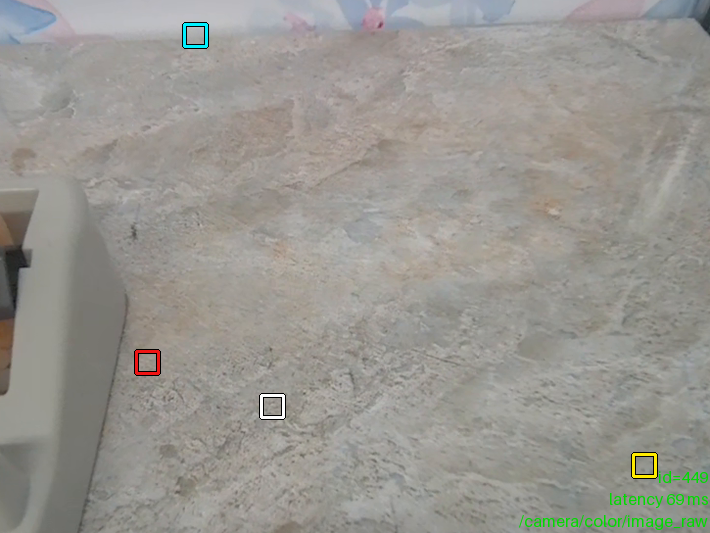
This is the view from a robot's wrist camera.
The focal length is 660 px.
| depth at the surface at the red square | 23.7 cm. |
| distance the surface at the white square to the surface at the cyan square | 27.4 cm. |
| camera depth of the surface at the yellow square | 22.5 cm. |
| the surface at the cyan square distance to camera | 42.1 cm. |
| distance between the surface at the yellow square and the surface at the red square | 17.6 cm. |
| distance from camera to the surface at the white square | 23.0 cm. |
